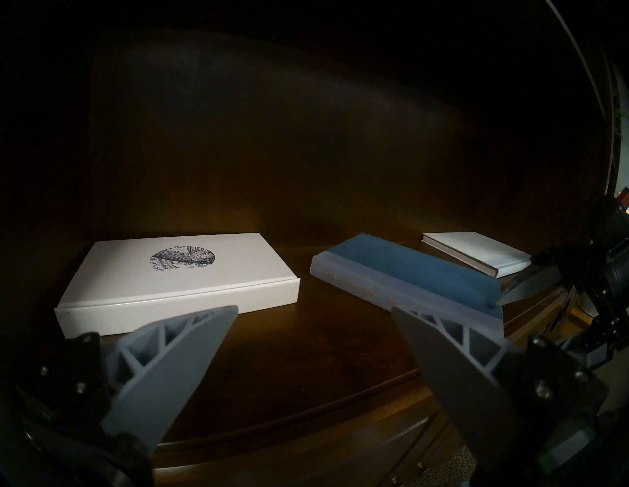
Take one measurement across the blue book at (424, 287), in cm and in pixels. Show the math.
Real size ~ 24.1 cm
Endpoints: (320, 253), (502, 313)
Size in pixels = sqrt((502 - 320)**2 + (313 - 253)**2) = 192 px
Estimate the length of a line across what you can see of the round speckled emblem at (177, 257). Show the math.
Real size ~ 7.4 cm
Endpoints: (150, 260), (214, 254)
Size in pixels = sqrt((214 - 150)**2 + (260 - 254)**2) = 64 px
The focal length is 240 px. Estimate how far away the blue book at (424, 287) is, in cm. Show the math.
Distance from the camera = focal length * real size / size in pixels = 240 * 24.1 / 192 = 30.1 cm
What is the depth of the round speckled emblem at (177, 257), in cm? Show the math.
Distance from the camera = focal length * real size / size in pixels = 240 * 7.4 / 64 = 27.8 cm
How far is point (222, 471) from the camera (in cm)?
11.9
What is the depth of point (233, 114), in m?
0.311
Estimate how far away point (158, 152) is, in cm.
29.1
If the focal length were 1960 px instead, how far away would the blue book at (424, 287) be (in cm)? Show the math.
Distance from the camera = focal length * real size / size in pixels = 1960 * 24.1 / 192 = 246.0 cm
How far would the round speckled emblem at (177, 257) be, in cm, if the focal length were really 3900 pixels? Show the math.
Distance from the camera = focal length * real size / size in pixels = 3900 * 7.4 / 64 = 450.9 cm
